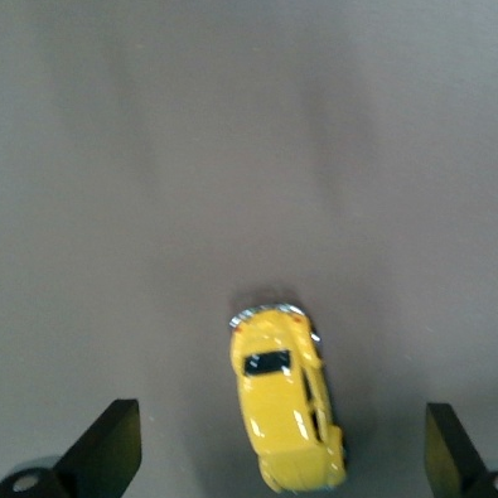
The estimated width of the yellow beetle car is 5 cm.
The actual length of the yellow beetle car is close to 10 cm.
